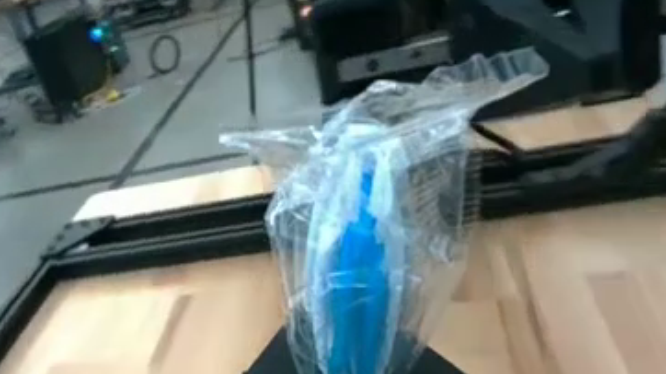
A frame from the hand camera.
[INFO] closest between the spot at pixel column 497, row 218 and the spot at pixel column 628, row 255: the spot at pixel column 628, row 255
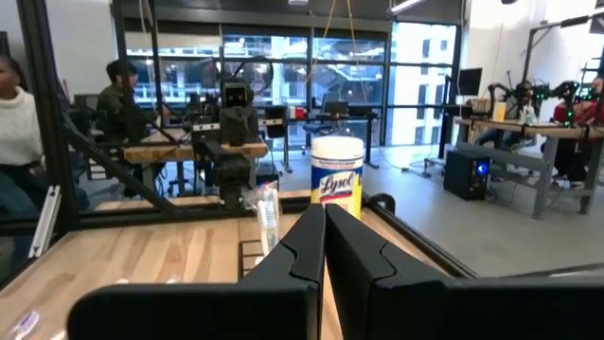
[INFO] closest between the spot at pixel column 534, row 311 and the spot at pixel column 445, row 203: the spot at pixel column 534, row 311
